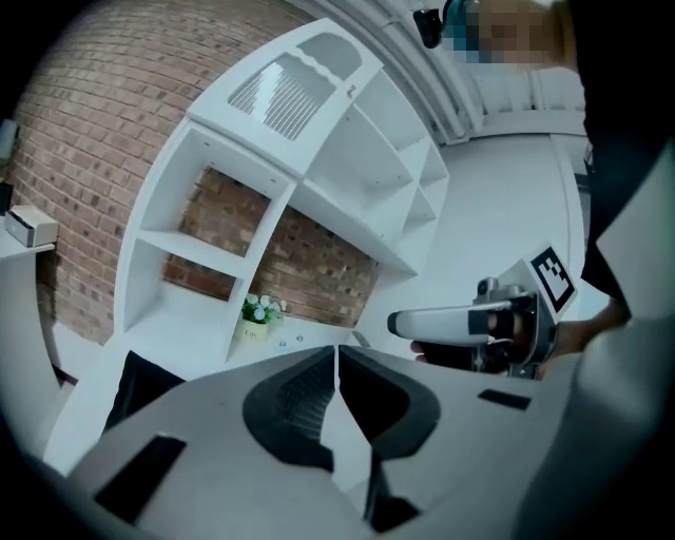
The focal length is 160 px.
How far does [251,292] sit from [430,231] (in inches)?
36.45

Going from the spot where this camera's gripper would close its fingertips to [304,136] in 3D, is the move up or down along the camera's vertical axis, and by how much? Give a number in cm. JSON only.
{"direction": "up", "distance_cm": 35.9}

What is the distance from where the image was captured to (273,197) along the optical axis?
1.599 ft

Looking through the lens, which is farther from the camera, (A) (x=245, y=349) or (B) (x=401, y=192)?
(B) (x=401, y=192)

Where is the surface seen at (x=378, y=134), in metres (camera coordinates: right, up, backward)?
(0.141, 0.459, -0.439)

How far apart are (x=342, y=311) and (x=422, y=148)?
98.9cm

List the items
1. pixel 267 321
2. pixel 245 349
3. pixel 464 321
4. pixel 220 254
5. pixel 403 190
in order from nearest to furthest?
pixel 464 321 → pixel 220 254 → pixel 245 349 → pixel 267 321 → pixel 403 190

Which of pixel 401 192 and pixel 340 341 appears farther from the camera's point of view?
pixel 340 341

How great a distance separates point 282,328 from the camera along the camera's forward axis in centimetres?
58.3

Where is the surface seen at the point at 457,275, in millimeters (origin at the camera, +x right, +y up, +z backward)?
(790, -48, -898)

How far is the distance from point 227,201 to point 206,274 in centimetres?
29.0

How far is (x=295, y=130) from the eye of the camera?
0.289 m

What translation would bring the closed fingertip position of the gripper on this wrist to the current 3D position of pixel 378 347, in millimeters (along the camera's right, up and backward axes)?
(214, -372, -678)

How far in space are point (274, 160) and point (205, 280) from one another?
518 millimetres

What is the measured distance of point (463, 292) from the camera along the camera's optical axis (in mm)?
838

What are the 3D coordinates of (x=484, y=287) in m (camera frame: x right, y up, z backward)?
(0.169, -0.022, -0.143)

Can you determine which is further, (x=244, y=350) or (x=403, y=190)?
(x=403, y=190)

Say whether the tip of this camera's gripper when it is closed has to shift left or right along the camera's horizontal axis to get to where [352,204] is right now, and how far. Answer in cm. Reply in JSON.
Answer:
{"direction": "right", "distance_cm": 6.8}

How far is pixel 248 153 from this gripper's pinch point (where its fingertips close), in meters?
0.389

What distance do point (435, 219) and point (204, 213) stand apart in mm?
1062

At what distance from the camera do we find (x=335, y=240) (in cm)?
80.2

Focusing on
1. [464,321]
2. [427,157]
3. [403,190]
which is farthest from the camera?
[427,157]

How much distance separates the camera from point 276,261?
2.173 feet

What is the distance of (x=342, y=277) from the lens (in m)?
0.882

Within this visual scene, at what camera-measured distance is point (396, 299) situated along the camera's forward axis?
0.815 meters

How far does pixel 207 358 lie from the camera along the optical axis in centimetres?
31.3

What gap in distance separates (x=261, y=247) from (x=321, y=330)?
1.826ft
